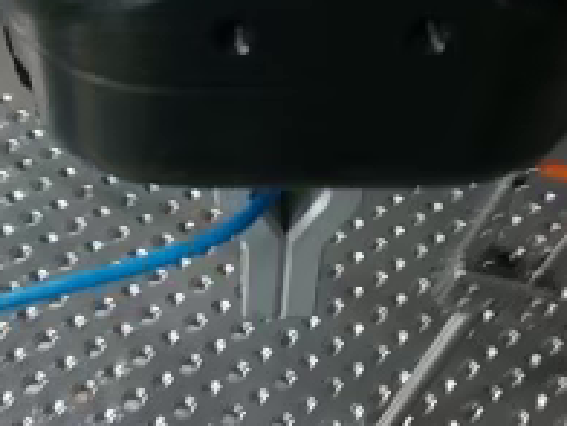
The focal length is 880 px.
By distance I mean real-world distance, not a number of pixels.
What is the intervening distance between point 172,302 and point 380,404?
9.7 centimetres

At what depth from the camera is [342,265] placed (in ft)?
1.334

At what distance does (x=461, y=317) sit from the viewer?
279mm

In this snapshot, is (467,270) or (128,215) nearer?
(467,270)

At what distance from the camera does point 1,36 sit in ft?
1.482

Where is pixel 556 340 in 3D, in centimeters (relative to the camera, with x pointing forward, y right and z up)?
(40.6, 12.2, -5.7)

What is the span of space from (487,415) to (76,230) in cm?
19.4

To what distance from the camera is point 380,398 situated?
0.366 m

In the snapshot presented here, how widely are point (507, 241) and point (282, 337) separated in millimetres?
130

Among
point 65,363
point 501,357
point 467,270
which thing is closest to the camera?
point 467,270

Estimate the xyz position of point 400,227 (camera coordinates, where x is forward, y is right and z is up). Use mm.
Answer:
(429, 56, -7)

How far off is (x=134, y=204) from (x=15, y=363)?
9.7cm

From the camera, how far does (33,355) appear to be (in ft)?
1.126

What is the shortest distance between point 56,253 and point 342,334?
0.424 ft

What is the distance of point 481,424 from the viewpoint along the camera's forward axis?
370 millimetres

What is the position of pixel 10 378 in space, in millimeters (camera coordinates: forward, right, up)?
(335, -107, -64)

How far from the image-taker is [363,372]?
1.221 feet

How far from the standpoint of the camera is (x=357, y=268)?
1.334ft

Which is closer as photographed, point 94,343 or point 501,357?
point 94,343

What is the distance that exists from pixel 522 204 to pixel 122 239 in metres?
0.203

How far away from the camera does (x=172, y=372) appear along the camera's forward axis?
352 mm

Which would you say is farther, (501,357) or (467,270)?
(501,357)

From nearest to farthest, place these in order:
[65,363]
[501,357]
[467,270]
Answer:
[467,270] < [65,363] < [501,357]
